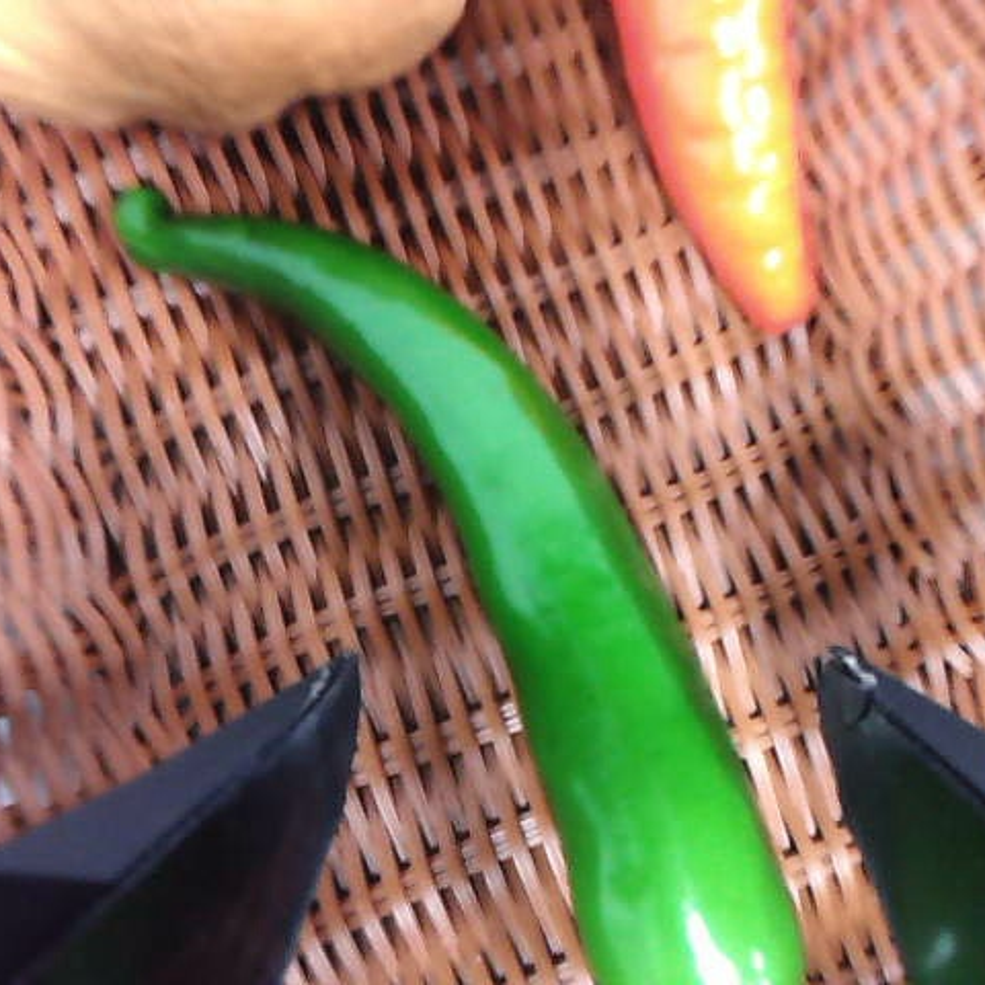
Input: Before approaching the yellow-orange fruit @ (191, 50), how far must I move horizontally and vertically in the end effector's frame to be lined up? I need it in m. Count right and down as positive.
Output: -0.060, -0.085
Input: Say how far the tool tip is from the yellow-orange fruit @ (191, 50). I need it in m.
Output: 0.112
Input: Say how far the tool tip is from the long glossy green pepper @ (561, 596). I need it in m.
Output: 0.014
